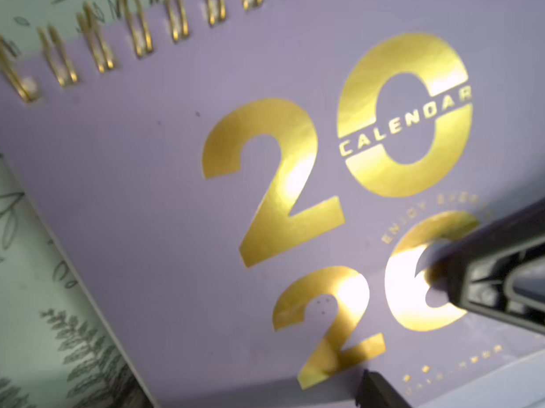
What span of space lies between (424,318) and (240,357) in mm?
58

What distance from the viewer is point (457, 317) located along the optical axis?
96 mm

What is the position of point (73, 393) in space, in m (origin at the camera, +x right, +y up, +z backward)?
(-0.056, -0.050, -0.078)

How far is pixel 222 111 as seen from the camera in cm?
6.1

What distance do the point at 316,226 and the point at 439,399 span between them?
0.267 feet

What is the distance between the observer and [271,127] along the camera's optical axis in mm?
64

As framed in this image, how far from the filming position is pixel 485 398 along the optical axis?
11.1cm

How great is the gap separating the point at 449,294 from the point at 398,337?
0.02m

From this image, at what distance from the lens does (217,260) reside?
0.07 meters

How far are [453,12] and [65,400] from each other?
129 mm

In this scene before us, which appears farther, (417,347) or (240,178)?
(417,347)

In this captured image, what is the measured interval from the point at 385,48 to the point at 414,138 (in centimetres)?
2.1

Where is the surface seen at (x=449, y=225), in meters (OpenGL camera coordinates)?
(0.048, -0.006, -0.085)

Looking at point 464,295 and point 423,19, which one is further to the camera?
point 464,295

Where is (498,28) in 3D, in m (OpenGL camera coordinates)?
(0.048, 0.035, -0.069)

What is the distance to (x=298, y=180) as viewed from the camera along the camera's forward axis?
2.74 inches

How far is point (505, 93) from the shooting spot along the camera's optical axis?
0.07 m

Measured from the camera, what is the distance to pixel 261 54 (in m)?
0.06

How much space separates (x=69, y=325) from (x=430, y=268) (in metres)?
0.10

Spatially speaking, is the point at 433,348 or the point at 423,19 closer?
the point at 423,19

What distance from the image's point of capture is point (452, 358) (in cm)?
10.0
